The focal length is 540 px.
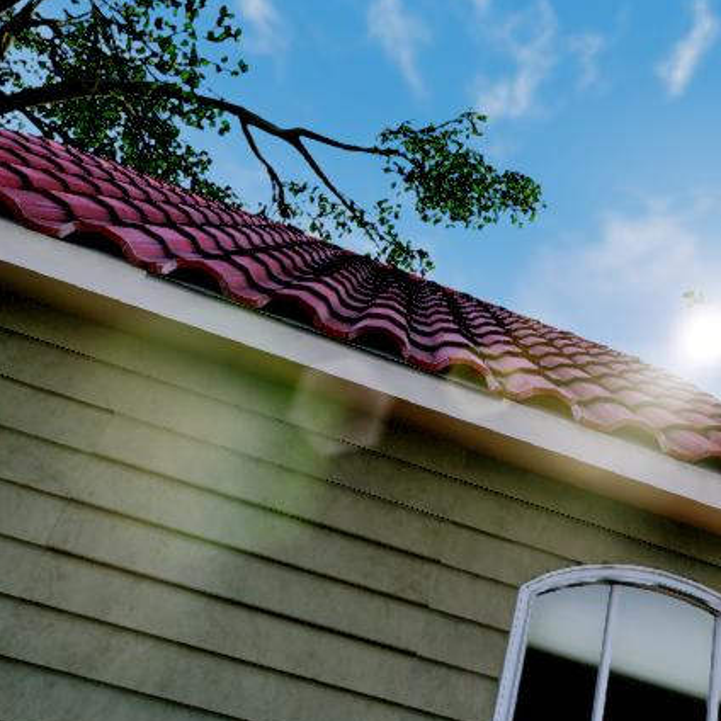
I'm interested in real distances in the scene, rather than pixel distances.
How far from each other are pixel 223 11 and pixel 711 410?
11.4 meters

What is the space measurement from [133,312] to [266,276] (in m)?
0.97

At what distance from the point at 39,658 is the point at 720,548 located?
393 cm

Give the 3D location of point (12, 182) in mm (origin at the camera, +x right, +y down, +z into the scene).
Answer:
(-2126, -1086, 3729)

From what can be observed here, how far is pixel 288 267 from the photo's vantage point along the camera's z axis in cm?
436

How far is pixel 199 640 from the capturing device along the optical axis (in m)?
2.81

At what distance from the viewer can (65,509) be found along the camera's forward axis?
298 centimetres

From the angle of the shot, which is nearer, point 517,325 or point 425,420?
point 425,420

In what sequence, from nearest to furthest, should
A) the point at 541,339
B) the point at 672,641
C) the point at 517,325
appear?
the point at 672,641, the point at 541,339, the point at 517,325

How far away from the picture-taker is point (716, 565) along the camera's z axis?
322 centimetres

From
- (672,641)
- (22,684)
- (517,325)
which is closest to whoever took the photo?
(22,684)

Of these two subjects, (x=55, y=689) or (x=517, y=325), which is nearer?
(x=55, y=689)

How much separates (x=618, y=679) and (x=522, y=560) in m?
0.89

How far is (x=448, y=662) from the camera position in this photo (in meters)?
2.87

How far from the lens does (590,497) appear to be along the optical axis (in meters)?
3.31

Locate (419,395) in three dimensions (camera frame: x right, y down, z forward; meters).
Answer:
(0.33, 0.20, 2.91)

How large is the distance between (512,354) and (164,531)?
2480mm

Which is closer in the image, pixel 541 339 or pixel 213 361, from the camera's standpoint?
pixel 213 361

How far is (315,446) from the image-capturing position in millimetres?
3242

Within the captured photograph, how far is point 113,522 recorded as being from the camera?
9.79 ft

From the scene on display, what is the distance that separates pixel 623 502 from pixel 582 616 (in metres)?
0.76

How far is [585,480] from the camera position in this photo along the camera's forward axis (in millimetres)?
3161

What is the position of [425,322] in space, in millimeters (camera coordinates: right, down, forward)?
(530, -287, 4229)
